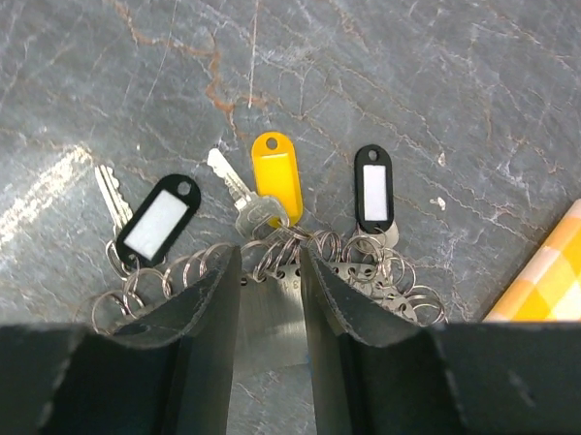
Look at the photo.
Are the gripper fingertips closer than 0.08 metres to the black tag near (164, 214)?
yes
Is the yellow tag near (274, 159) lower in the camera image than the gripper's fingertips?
no
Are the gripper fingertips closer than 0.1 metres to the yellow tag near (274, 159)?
yes
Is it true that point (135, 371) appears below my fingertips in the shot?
yes
